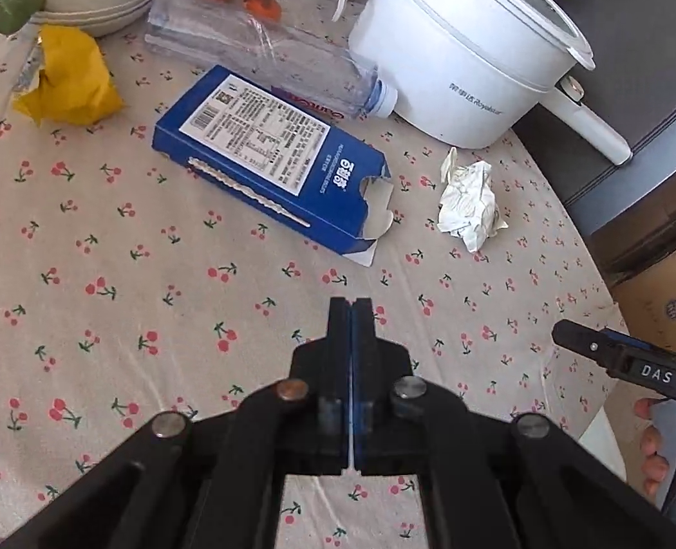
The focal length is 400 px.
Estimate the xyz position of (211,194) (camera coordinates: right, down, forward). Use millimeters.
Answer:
(-87, -53, 256)

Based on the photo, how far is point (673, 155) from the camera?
0.401 metres

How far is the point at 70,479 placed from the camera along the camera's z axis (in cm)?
14.6

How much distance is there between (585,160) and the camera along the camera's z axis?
21.38 inches

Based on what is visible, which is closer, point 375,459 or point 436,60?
point 375,459

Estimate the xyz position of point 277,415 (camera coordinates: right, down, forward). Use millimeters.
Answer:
(-12, 29, 76)

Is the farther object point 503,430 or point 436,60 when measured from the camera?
point 436,60

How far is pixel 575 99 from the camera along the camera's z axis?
392 mm

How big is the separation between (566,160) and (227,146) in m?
0.579

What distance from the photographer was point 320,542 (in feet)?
0.624

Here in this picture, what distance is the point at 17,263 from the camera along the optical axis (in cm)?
17.3

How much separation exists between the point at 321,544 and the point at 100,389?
0.147 meters

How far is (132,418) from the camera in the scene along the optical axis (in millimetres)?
179

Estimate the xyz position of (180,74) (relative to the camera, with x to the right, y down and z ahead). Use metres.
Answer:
(-0.136, -0.164, 0.285)

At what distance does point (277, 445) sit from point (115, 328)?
164 mm

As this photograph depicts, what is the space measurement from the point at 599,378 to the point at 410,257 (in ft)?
0.866

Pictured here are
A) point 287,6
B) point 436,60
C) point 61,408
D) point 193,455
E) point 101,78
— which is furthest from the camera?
point 287,6

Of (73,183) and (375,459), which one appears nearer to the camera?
(375,459)

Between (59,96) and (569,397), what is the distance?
49.4 cm

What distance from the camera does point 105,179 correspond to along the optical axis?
221 mm

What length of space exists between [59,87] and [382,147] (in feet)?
0.928

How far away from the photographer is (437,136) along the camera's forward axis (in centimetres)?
37.1

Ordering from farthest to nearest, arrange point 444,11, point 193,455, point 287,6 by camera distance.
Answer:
point 287,6, point 444,11, point 193,455
